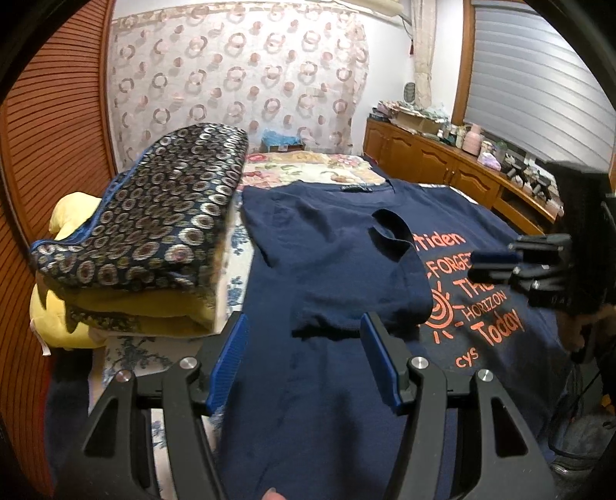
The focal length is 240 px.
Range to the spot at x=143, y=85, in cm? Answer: approx. 118.2 cm
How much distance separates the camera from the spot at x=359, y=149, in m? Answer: approx. 2.229 m
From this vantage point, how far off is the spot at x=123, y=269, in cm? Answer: approx. 10.8 cm
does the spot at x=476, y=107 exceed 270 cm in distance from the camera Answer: no
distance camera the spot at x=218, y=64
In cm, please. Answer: approx. 133.3 cm
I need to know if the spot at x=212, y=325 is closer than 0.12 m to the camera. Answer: no
